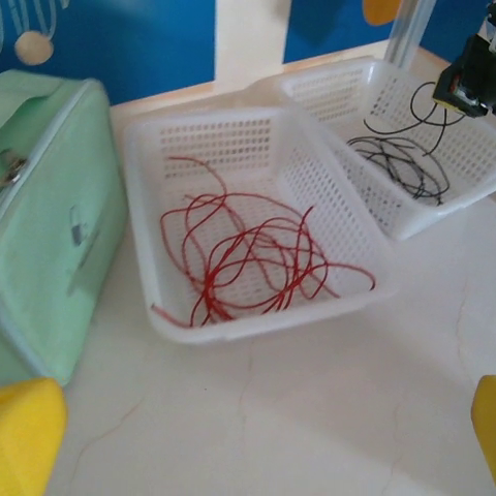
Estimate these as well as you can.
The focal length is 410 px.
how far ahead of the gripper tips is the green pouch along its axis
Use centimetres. Something like 21 cm.
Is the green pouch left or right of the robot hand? Hmm, left.
